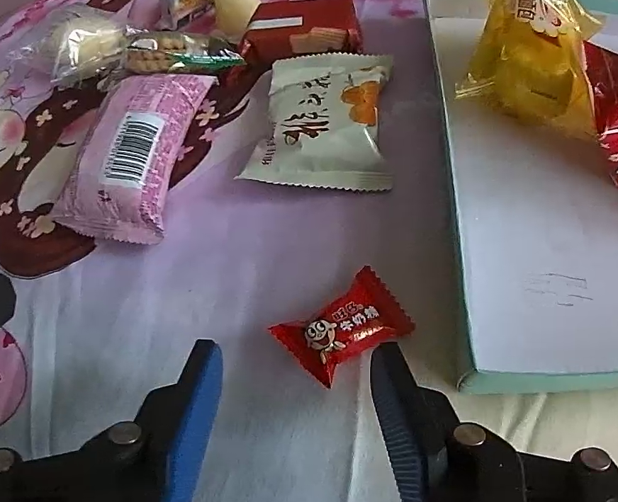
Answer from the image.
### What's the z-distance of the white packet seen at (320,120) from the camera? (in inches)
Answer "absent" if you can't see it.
7.3 in

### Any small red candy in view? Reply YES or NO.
YES

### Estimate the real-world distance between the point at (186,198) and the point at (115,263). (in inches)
1.8 in

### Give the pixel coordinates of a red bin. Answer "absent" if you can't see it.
absent

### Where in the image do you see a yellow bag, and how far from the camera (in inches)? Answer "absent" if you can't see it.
(533,56), 6.1 in

